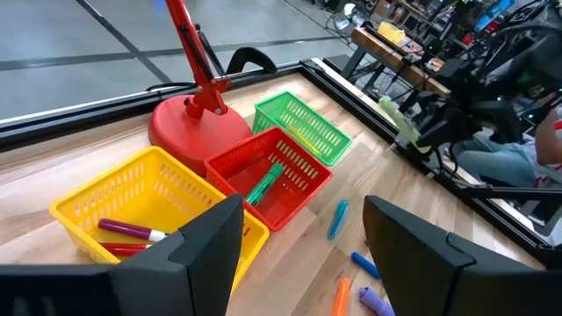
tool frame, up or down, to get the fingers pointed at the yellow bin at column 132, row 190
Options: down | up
down
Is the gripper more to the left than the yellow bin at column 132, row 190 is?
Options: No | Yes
No
